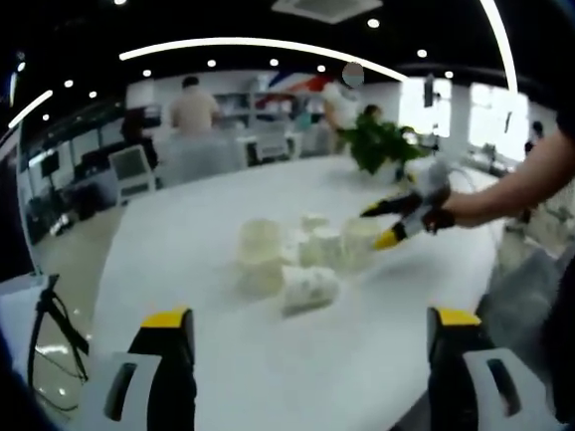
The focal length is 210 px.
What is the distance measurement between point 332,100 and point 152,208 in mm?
1524

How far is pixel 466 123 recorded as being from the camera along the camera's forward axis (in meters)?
3.285

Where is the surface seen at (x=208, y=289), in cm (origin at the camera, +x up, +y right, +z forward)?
(-13.8, -15.3, 36.8)

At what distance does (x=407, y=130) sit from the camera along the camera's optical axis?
2.347 feet

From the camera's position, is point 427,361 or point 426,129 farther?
point 426,129

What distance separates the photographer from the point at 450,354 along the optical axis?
52mm

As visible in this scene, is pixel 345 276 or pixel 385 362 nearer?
pixel 385 362

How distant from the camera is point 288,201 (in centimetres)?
73.5

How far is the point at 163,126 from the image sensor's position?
2579 millimetres

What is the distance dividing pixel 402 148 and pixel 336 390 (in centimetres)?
83.5

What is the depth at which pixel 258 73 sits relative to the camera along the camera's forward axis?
4.376 m

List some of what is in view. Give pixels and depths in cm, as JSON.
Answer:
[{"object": "paper cups", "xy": [303, 259], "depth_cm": 38.7}]

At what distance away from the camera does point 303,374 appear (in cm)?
21.7

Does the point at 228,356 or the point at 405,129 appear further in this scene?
the point at 405,129

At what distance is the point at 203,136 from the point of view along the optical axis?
105.1 centimetres

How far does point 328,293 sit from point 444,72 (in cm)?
585.3

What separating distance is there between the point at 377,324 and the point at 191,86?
2.450m

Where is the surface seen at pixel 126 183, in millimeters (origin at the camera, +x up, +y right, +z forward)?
(325, -1620, 1657)
